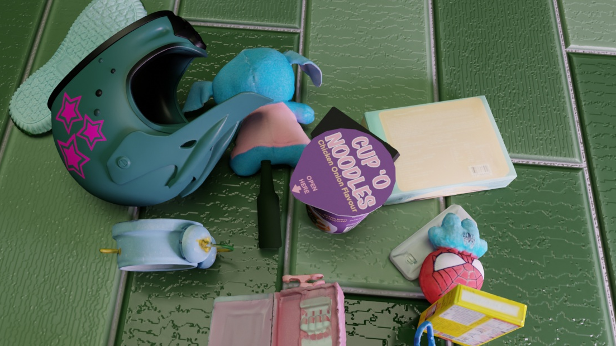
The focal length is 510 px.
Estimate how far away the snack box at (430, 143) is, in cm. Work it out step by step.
Edge pixels: (389, 196), (516, 177)
Physical span ≈ 19.2 cm
Apparent span = sqrt((516 - 389)^2 + (196 - 177)^2) = 128 px
Depth = focal length * physical span / apparent span = 510 * 19.2 / 128 = 76.5 cm
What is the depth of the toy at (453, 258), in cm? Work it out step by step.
Edge pixels: (448, 213), (448, 292)
Physical span ≈ 10.5 cm
Apparent span = 292 - 213 = 79 px
Depth = focal length * physical span / apparent span = 510 * 10.5 / 79 = 67.8 cm
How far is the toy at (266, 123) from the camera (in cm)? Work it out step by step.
Edge pixels: (183, 111), (314, 111)
Physical span ≈ 19.6 cm
Apparent span = 314 - 183 = 131 px
Depth = focal length * physical span / apparent span = 510 * 19.6 / 131 = 76.3 cm
